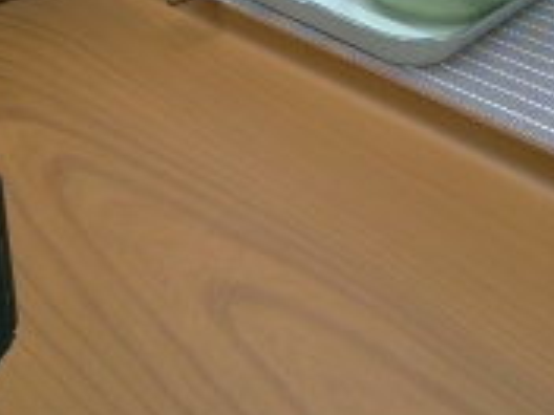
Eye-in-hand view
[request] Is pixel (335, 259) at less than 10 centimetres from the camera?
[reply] No
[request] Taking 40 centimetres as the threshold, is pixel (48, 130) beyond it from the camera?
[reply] No
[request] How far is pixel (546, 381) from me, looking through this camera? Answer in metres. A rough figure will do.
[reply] Around 0.19 metres
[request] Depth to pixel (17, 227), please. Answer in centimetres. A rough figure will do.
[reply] Around 23 centimetres
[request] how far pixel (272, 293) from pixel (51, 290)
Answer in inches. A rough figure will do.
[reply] Around 3 inches
